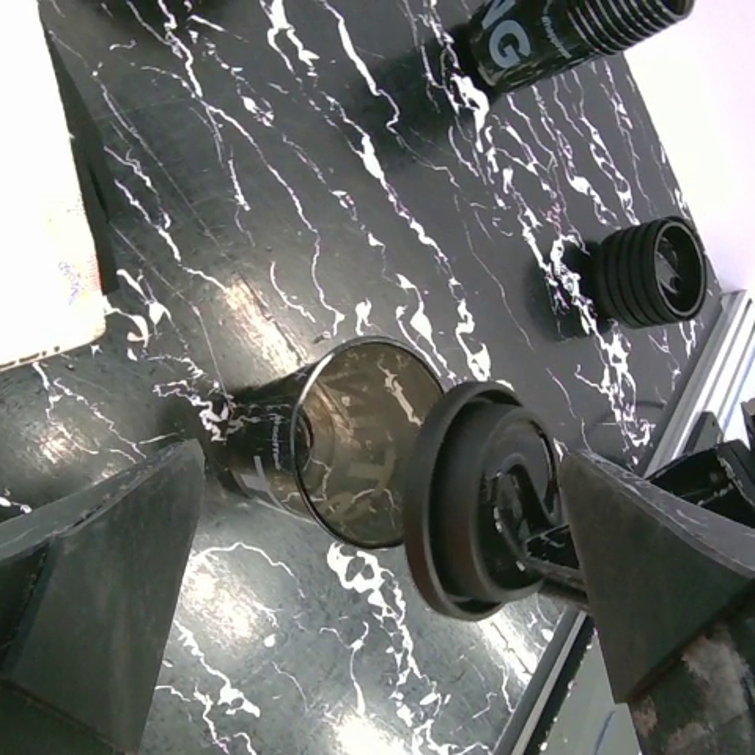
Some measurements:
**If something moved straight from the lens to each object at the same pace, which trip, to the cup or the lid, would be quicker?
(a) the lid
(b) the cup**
a

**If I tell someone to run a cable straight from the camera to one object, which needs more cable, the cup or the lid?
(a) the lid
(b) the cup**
b

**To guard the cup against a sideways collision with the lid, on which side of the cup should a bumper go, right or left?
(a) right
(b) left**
a

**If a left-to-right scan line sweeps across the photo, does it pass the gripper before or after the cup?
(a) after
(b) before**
a

